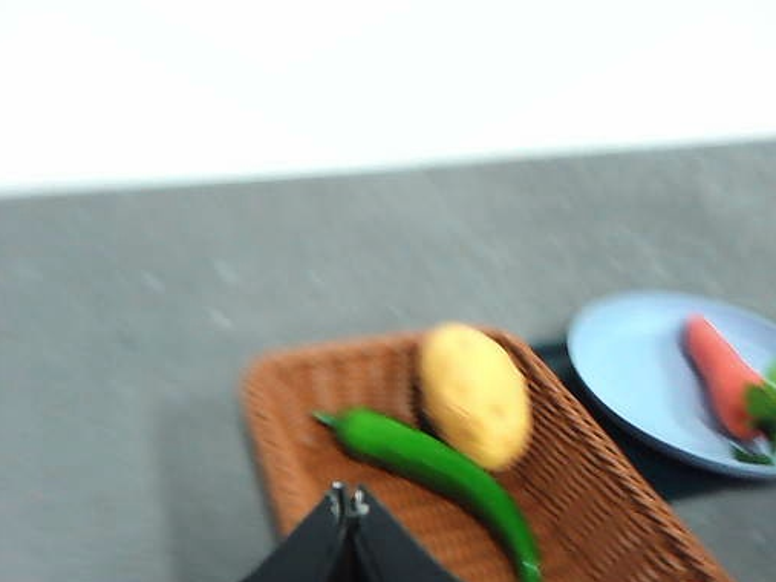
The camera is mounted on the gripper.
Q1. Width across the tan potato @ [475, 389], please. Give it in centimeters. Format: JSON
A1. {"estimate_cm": 6.3}

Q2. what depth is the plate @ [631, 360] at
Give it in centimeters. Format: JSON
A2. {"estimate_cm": 55.8}

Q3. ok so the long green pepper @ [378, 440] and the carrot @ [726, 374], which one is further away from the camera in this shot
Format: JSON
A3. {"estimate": "carrot"}

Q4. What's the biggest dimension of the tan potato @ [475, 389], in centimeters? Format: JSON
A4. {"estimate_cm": 9.6}

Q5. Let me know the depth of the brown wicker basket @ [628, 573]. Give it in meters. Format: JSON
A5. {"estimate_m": 0.364}

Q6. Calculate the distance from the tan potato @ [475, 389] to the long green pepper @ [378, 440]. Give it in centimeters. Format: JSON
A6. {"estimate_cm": 6.6}

